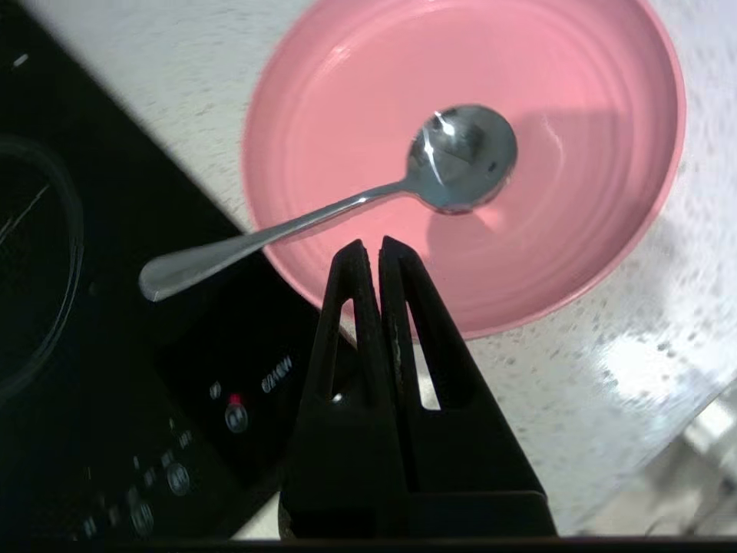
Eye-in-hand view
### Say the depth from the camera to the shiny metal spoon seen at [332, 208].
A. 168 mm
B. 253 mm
B

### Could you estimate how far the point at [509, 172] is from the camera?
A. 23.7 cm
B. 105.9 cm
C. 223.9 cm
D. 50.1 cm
A

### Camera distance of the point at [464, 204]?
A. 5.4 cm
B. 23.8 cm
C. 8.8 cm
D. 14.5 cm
B

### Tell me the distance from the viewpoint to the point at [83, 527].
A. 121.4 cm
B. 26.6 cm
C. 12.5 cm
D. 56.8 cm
B

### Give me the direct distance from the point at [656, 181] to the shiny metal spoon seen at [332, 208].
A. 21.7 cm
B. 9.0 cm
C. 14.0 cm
C

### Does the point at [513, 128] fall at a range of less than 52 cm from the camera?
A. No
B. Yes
B

